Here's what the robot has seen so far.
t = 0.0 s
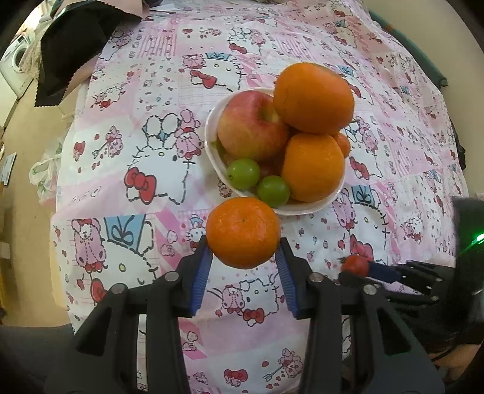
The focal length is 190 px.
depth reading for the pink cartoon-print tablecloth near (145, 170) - 0.190 meters.
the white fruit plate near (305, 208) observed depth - 0.203 meters.
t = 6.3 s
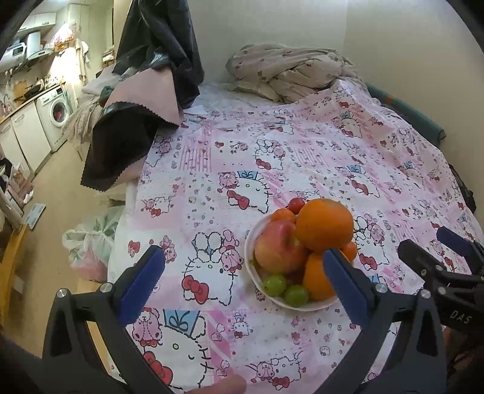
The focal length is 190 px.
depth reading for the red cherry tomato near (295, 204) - 0.335 meters.
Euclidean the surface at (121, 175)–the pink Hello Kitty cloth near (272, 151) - 0.421 meters.
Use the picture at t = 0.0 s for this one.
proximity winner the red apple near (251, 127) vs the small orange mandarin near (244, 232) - The small orange mandarin.
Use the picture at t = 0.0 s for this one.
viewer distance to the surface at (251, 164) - 0.186 meters.
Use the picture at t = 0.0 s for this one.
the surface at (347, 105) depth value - 0.135 meters.
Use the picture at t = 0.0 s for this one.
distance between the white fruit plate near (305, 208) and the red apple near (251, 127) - 0.106 meters.
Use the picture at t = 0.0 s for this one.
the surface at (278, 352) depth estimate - 0.153 meters.
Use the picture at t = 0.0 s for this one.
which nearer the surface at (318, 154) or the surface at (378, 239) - The surface at (318, 154).
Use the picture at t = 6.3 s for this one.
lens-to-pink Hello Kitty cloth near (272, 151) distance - 0.538 meters.
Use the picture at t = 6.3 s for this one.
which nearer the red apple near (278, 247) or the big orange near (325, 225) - The big orange.
